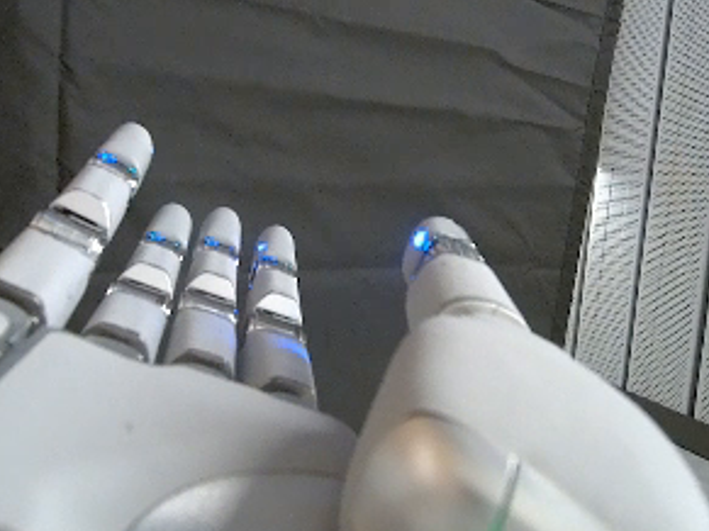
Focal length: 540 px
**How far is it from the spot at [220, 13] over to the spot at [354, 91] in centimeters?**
~18.5 centimeters

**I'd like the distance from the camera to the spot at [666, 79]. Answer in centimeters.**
~151.6 centimeters

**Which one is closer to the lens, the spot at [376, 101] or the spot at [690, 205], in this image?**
the spot at [376, 101]

